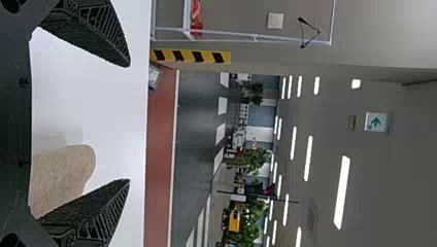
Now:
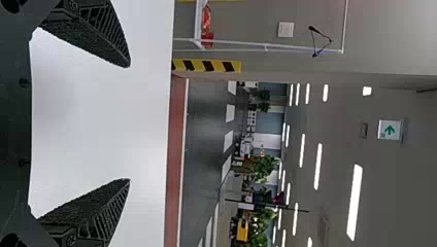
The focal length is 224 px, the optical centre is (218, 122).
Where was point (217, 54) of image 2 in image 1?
[207, 44]
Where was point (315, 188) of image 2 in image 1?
[305, 180]
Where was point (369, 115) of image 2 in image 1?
[357, 108]
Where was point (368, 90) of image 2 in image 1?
[357, 82]
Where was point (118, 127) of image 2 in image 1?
[88, 108]
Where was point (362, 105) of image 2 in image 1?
[351, 98]
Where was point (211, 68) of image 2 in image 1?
[201, 59]
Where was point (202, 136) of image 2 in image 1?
[193, 128]
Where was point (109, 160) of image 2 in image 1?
[79, 140]
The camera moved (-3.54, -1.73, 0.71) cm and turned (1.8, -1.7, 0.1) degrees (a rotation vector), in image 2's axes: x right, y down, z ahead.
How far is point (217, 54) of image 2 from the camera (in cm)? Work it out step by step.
Match in image 1: (207, 44)
Lens distortion: small
With the camera's turn undone = (207, 44) rotated by (-1.8, 1.7, -0.1) degrees = (214, 52)
Shift in x = 214 - 217 = -3 px, too small to triangulate
Depth by eye ≈ 200.0 cm
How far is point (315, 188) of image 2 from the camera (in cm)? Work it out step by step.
Match in image 1: (305, 180)
Lens distortion: small
With the camera's turn undone = (305, 180) rotated by (-1.8, 1.7, -0.1) degrees = (314, 188)
Shift in x = 314 - 315 = -1 px, too small to triangulate
Depth by eye ≈ 602.6 cm
